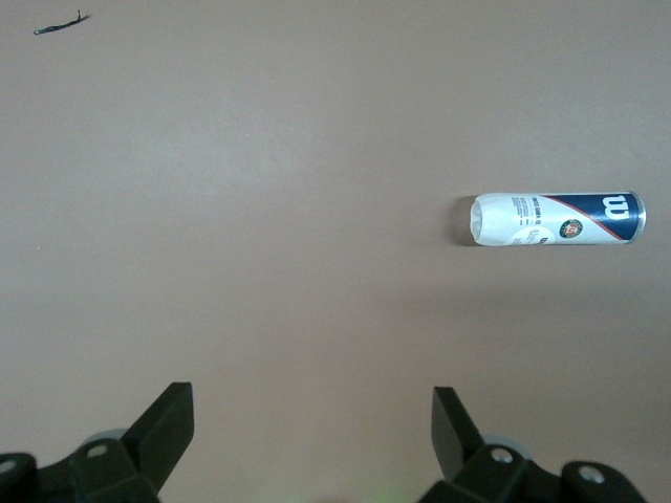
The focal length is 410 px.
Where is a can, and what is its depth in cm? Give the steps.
Position in the image: (598, 217)
Endpoints: (471, 219), (645, 218)
Size in the image = √((645 − 471)² + (219 − 218)²) = 174 px
Actual size ≈ 22.5 cm
Depth = focal length × actual size / size in the image = 410 × 22.5 / 174 = 53.0 cm
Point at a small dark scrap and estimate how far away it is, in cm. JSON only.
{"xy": [61, 26], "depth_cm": 59.5}
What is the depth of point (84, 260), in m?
0.649
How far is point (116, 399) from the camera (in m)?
0.685
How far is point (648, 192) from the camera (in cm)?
60.4
